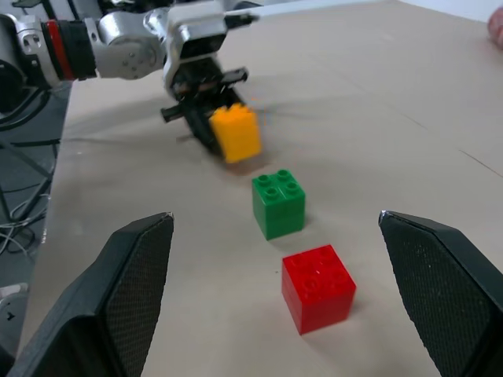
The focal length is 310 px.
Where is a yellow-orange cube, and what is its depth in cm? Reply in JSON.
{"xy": [234, 125], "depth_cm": 25.6}
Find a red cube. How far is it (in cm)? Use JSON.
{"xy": [318, 288], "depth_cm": 15.3}
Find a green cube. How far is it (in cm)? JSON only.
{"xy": [278, 194], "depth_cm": 20.9}
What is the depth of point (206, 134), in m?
0.279
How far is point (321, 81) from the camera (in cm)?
43.7
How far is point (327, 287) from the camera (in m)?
0.153
